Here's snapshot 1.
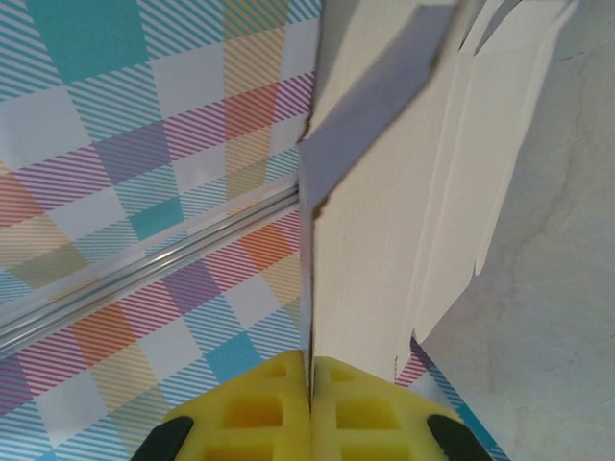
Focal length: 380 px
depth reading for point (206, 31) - 16.3 in.
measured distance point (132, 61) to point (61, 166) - 6.2 in.
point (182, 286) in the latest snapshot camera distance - 29.3 in.
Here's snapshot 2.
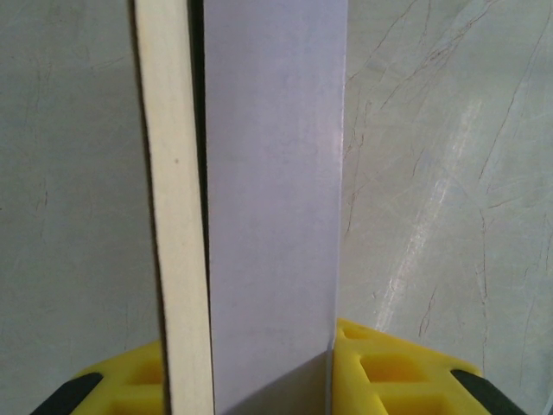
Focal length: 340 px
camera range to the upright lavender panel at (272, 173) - 2.4 in.
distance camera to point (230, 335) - 2.5 in.
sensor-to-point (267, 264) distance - 2.4 in.
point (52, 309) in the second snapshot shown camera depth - 8.1 in.
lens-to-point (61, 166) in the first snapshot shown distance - 17.6 in.
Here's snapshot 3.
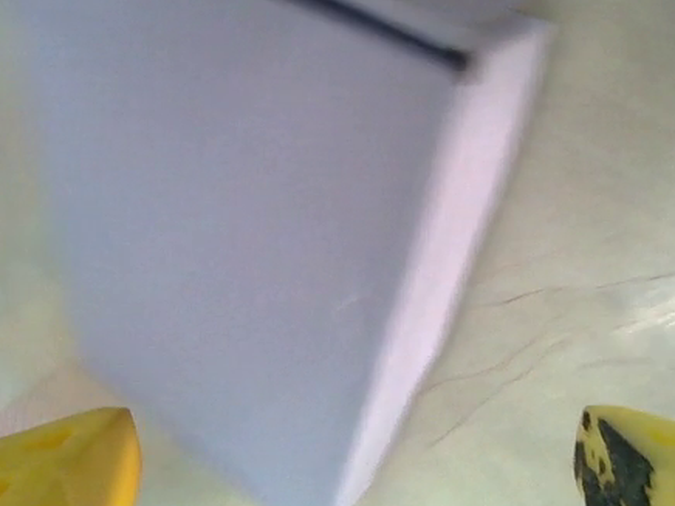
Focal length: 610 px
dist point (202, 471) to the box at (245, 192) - 9.9 in.
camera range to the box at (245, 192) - 5.7 in.
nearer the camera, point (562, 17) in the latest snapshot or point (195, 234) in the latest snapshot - Point (562, 17) in the latest snapshot.
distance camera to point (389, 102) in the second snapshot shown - 7.6 in.
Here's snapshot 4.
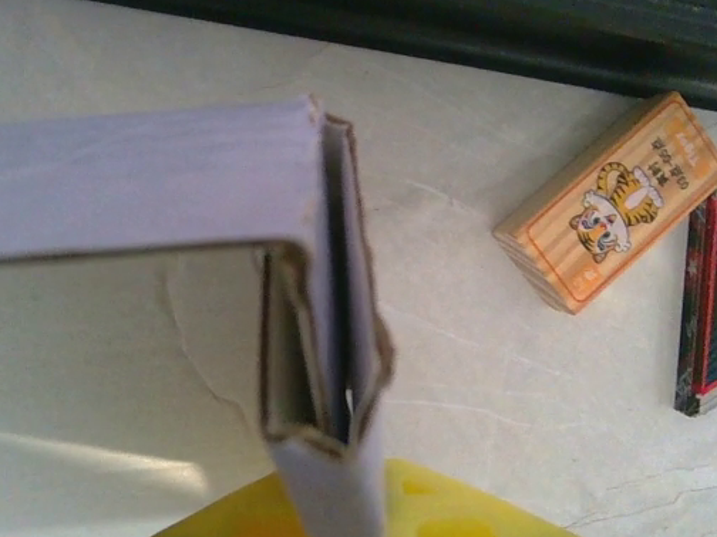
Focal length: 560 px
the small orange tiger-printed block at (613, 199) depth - 5.8 in.
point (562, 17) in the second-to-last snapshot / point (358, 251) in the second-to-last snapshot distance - 2.5 in.
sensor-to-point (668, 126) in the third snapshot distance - 4.6 in.
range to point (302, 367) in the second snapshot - 2.6 in.
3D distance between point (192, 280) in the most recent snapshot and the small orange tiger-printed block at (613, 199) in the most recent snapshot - 4.3 in.
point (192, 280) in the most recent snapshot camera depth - 5.2 in.
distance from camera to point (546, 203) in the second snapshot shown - 7.8 in.
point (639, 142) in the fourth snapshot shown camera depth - 5.8 in.
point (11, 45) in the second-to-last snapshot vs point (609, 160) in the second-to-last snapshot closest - Point (609, 160) in the second-to-last snapshot.
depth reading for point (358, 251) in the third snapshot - 5.3 in.
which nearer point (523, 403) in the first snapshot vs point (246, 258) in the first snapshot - Point (523, 403) in the first snapshot.
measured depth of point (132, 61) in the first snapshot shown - 15.5 in.
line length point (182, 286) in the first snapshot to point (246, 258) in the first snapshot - 5.5 in.
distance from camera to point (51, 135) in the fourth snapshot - 5.2 in.
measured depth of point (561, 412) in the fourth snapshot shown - 6.6 in.
